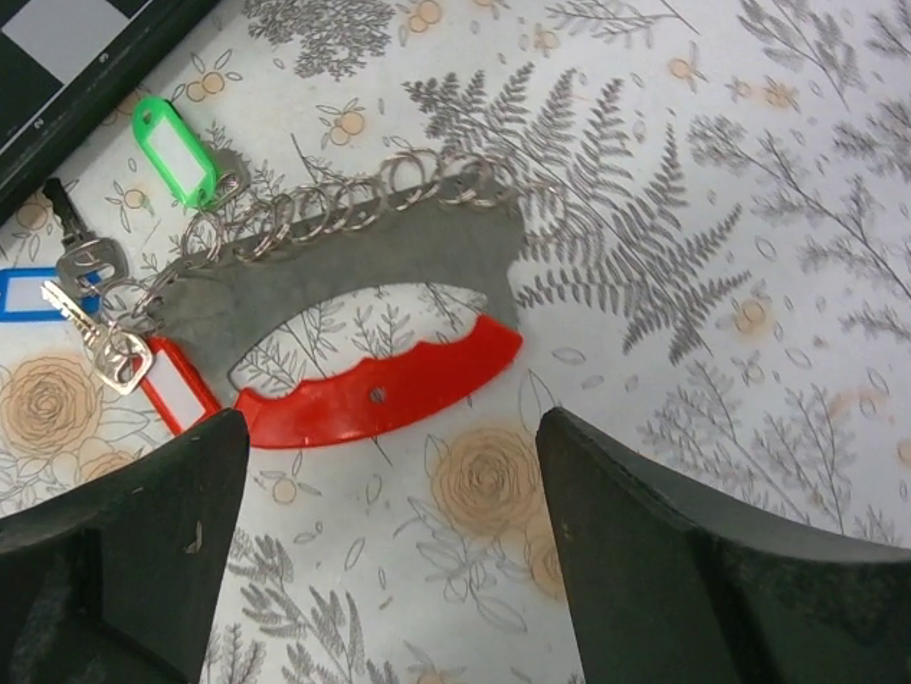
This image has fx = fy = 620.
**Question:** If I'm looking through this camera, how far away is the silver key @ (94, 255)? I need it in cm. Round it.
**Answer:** Approximately 25 centimetres.

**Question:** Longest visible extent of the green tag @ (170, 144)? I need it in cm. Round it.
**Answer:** 5 centimetres end to end.

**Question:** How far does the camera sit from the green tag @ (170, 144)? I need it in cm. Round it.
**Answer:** That's 25 centimetres.

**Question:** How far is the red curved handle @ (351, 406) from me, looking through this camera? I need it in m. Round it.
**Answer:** I'd estimate 0.24 metres.

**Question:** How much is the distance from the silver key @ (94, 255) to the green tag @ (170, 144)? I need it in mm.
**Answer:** Just about 53 millimetres.

